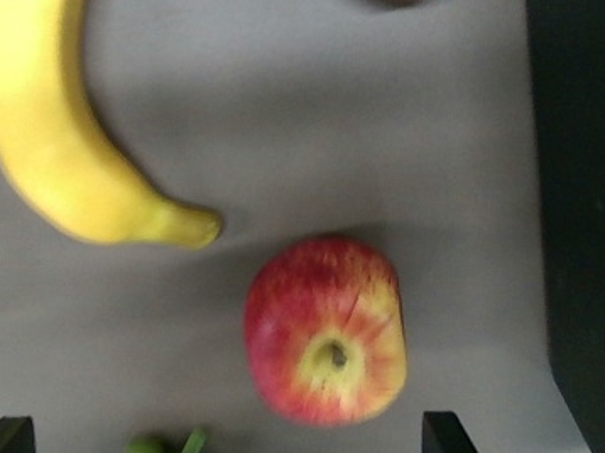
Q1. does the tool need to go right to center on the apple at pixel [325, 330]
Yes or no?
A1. yes

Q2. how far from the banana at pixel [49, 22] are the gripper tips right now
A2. 15.4 centimetres, roughly.

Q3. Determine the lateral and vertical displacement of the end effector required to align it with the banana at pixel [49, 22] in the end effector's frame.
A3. It's 7.0 centimetres to the left and 11.2 centimetres up.

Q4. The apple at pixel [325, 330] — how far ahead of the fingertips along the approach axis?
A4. It's 7.8 centimetres.

